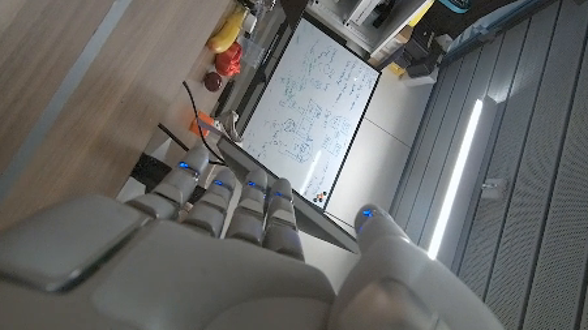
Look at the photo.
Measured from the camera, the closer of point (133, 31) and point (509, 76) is point (133, 31).
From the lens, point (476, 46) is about 2.4 m away.
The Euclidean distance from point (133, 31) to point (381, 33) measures 2.4 m.
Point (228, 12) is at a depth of 0.7 m.
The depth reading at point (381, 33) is 2.3 m.
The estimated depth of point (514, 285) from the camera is 1.3 m.
